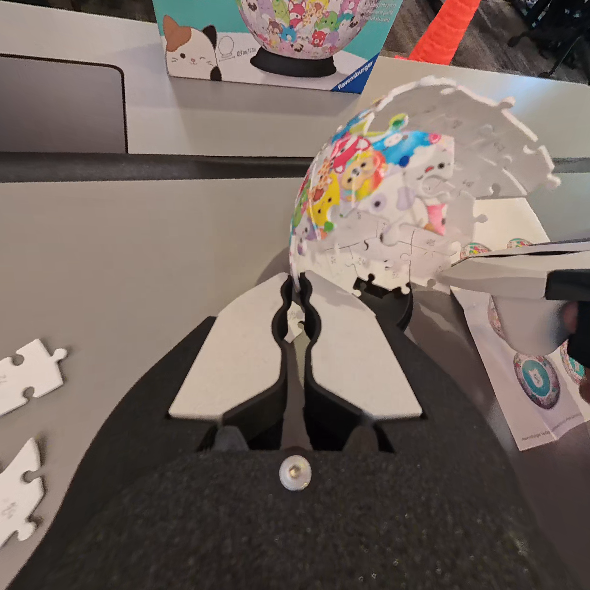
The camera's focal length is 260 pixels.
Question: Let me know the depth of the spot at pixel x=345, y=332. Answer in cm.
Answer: 8.7

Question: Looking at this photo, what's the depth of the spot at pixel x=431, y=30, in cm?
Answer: 127.7

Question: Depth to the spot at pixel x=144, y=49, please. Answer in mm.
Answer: 228

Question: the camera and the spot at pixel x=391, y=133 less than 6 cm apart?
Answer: No.

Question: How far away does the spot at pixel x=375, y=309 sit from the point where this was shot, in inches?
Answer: 7.1

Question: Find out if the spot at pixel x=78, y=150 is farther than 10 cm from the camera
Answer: Yes.

